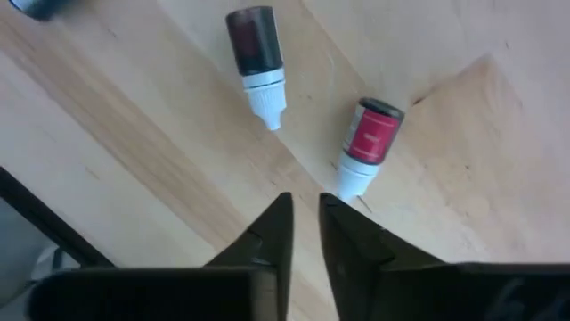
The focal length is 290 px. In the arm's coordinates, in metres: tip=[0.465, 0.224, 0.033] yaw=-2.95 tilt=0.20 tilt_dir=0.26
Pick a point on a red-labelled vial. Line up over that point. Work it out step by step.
Red-labelled vial: pixel (367, 141)
Spot straight below the gripper: (319, 170)
Gap right in the picture ≈ 0.019 m
Gap up in the picture ≈ 0.022 m
Picture right, in the arm's axes = (cos(yaw), sin(yaw)) = (cos(-2.95), sin(-2.95)) = (-0.982, -0.190)
Picture up, in the arm's axes = (-sin(yaw), cos(yaw)) = (0.190, -0.982)
Move = gap right · picture right + gap up · picture up = 0.019 · (-0.982, -0.190) + 0.022 · (0.190, -0.982) = (-0.014, -0.025) m
Target = tip + move = (0.465, 0.224) + (-0.014, -0.025) = (0.451, 0.199) m
Length of the move = √((-0.014)² + (-0.025)²) = 0.029 m
Already lined up (within 0.02 m)? 0.029 ≥ 0.02, so no
